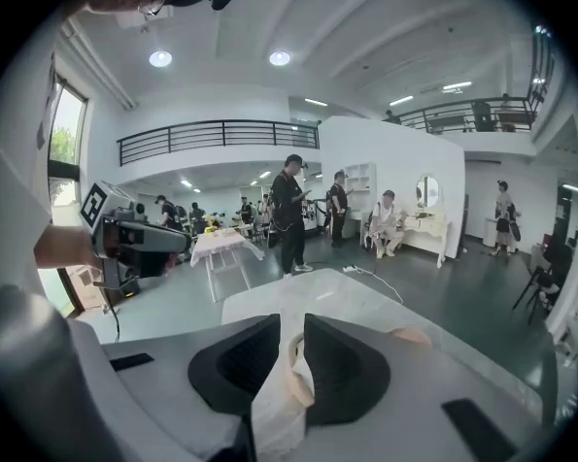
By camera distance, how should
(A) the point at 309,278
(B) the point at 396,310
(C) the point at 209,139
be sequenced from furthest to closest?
1. (C) the point at 209,139
2. (A) the point at 309,278
3. (B) the point at 396,310

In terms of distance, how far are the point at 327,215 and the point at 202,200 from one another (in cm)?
609.1

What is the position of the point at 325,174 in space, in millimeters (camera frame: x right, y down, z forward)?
(1145, -1788, 4350)

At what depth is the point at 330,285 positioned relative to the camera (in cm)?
66.9

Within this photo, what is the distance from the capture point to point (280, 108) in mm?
3901

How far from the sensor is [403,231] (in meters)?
2.38

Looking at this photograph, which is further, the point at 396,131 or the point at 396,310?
the point at 396,131

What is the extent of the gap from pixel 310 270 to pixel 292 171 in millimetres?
1529

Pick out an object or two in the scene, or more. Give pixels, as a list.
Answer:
- box (296, 379)

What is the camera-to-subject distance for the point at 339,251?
9.522 feet

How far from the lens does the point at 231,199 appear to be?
23.666ft

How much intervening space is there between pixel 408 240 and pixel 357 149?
2.44m

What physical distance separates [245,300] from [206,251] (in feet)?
3.43

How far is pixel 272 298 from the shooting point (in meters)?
0.61

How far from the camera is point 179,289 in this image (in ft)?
6.33

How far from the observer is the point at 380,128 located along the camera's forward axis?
2538 millimetres

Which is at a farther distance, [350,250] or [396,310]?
[350,250]

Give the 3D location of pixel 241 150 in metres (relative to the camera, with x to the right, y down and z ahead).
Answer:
(-1.245, -2.109, 3.499)
